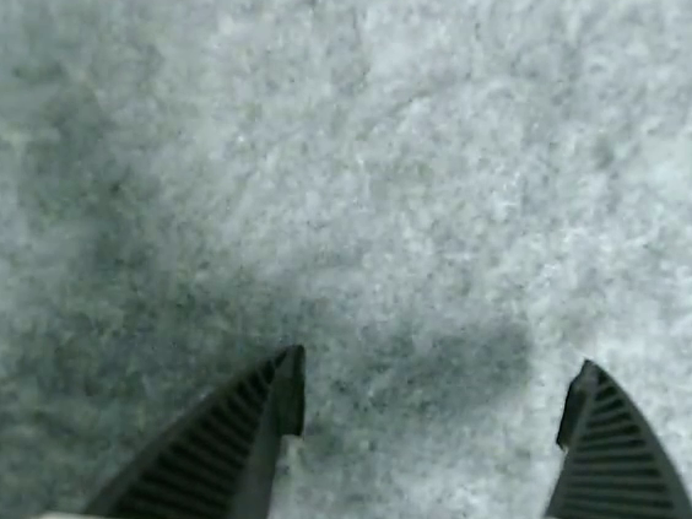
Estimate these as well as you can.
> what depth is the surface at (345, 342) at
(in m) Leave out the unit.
0.14
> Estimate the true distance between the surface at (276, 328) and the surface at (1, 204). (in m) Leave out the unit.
0.08
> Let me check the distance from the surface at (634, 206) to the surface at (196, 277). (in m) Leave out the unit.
0.11
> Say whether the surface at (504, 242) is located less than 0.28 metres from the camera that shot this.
Yep
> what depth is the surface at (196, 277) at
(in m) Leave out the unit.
0.14
